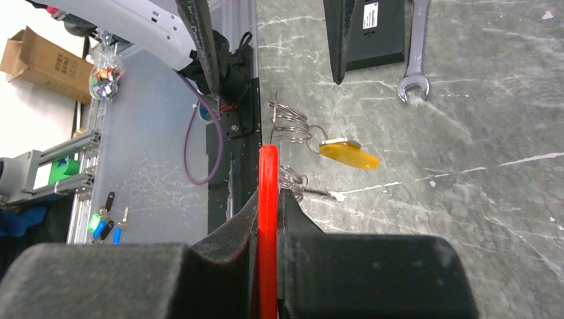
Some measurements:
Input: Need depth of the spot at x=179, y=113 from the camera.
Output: about 647 mm
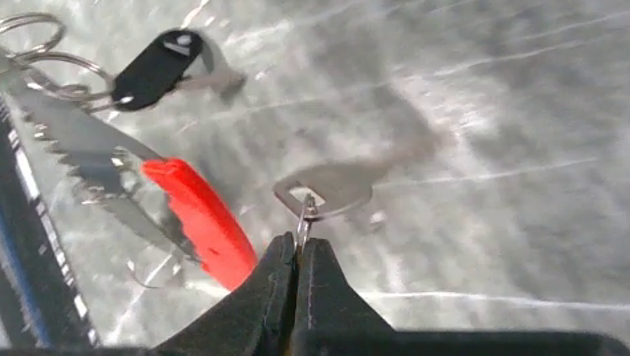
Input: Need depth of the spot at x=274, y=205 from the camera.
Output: about 238 mm
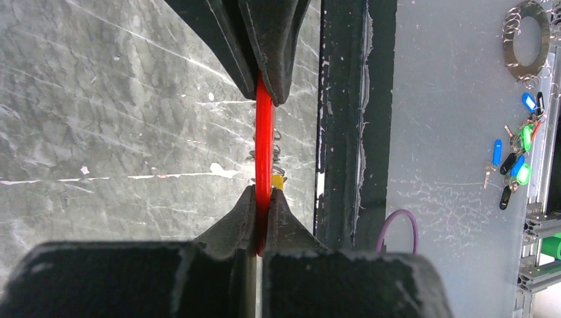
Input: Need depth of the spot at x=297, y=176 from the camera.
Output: about 365 mm
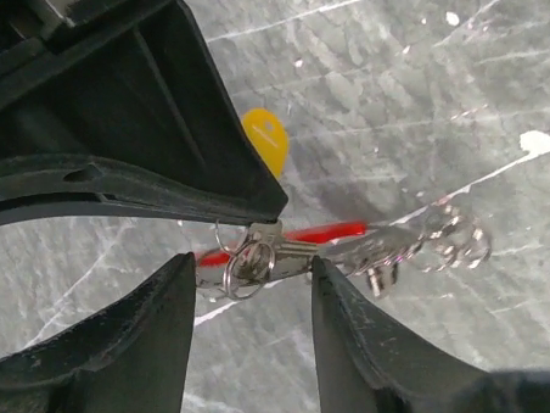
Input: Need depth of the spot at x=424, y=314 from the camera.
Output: about 303 mm
